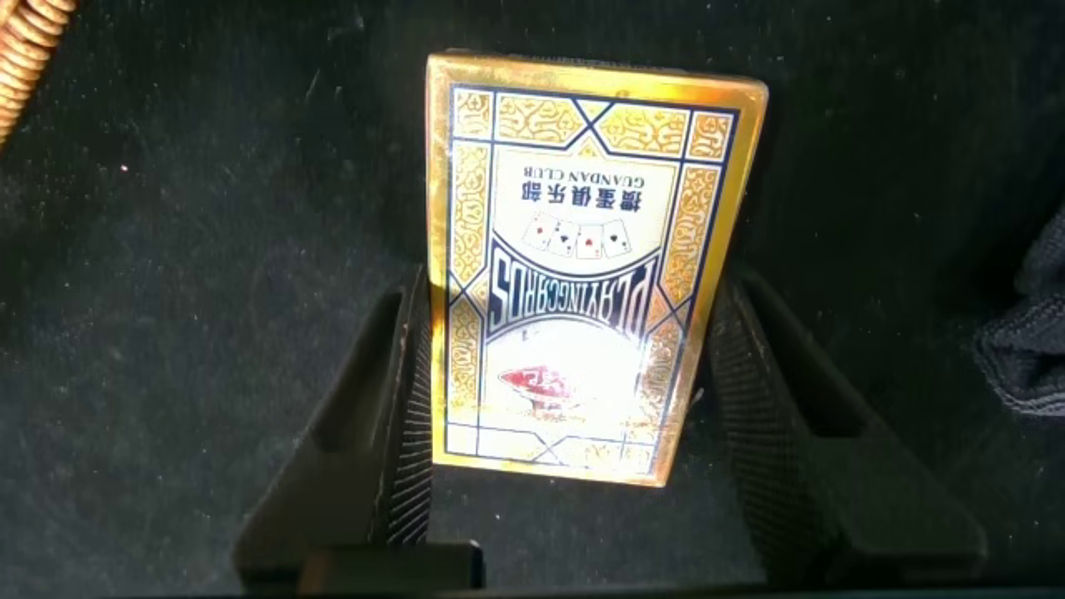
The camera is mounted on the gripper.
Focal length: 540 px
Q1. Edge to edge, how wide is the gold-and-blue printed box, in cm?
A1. 6.1cm

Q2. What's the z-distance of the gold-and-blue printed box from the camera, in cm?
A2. 11.2cm

